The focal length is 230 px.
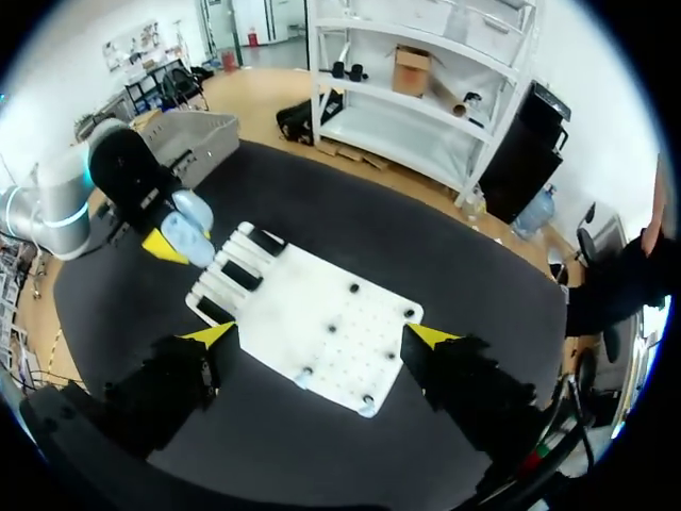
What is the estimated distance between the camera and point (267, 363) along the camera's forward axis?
242mm

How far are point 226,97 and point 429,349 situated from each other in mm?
3224

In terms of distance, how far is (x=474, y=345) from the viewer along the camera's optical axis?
67 mm

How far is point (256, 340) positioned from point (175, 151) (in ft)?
1.789

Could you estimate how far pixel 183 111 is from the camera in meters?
0.444

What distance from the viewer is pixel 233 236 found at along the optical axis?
324 millimetres

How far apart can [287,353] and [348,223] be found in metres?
0.210

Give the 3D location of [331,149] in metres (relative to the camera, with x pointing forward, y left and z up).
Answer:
(1.509, -0.029, 0.708)

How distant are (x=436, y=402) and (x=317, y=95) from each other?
5.201 feet

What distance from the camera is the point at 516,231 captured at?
1.187m

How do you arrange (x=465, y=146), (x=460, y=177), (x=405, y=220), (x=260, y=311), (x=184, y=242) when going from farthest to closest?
1. (x=465, y=146)
2. (x=460, y=177)
3. (x=405, y=220)
4. (x=260, y=311)
5. (x=184, y=242)

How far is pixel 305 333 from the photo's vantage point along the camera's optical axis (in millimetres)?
261

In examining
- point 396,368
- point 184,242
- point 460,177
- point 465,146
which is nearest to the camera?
point 184,242

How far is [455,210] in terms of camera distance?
1287 mm

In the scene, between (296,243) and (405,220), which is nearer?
(296,243)

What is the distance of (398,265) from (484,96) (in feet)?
5.067

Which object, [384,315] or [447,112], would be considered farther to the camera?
[447,112]

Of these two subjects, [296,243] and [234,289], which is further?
[296,243]

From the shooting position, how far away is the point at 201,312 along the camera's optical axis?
269mm

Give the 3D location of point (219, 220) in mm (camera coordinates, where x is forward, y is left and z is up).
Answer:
(347, 181, 46)

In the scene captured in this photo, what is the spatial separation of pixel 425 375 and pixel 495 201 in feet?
5.302

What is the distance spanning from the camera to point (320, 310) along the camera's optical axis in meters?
0.276

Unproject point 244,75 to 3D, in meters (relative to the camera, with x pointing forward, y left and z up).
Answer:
(2.678, 1.357, 2.829)
